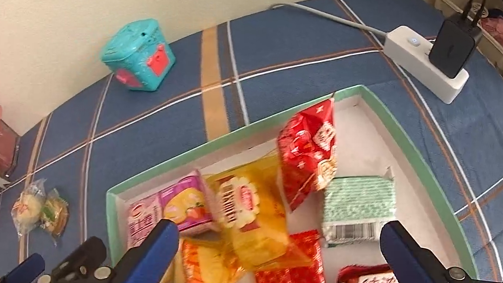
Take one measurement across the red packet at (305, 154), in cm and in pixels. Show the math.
True size ≈ 4.2 cm
Edges: (279, 156), (335, 152)
Size in pixels = sqrt((335 - 279)^2 + (156 - 152)^2) = 56 px
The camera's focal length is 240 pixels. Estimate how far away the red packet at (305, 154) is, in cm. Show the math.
Distance = focal length * true size / size in pixels = 240 * 4.2 / 56 = 18.0 cm
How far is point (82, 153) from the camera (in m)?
0.282
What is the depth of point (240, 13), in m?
0.369
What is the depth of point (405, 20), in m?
0.323
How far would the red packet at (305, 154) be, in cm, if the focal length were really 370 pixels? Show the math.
Distance = focal length * true size / size in pixels = 370 * 4.2 / 56 = 27.8 cm
